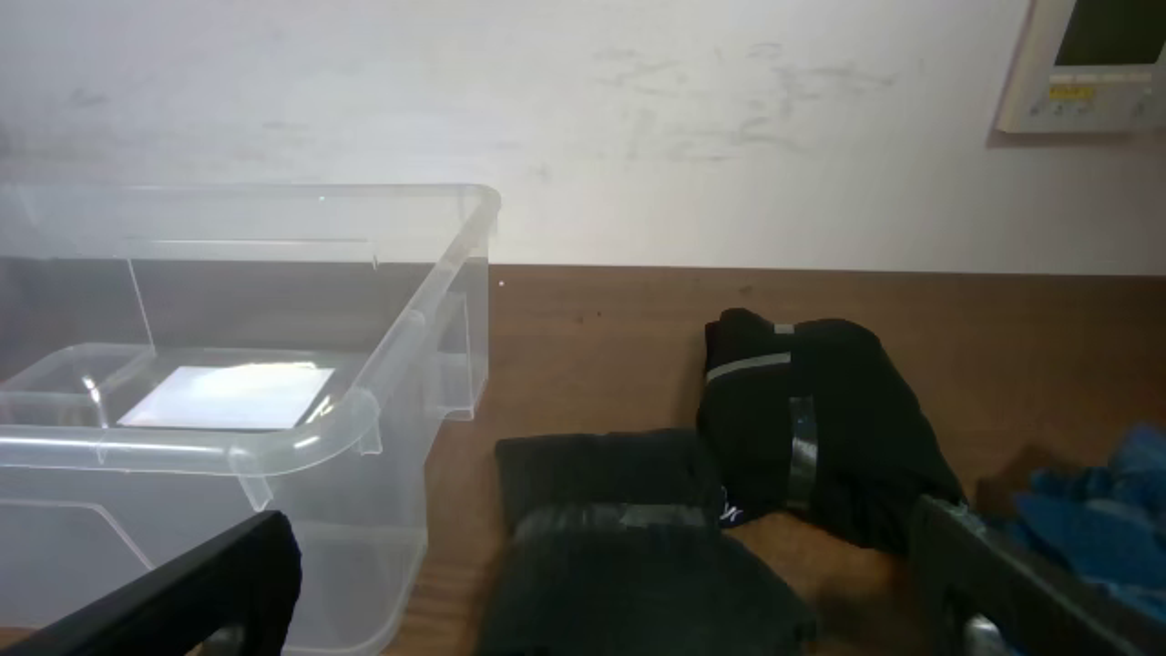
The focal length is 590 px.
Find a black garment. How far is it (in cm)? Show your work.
Position in the image: (877, 465)
Edge pixels: (699, 420), (934, 442)
Span in pixels = sqrt((934 - 699)**2 + (442 - 420)**2) = 236 px
Real span ~ 12.2 cm
Distance from the camera = focal length * real span / span in pixels = 590 * 12.2 / 236 = 30.5 cm
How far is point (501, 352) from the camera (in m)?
0.479
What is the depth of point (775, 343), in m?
0.388
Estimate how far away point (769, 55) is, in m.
0.515
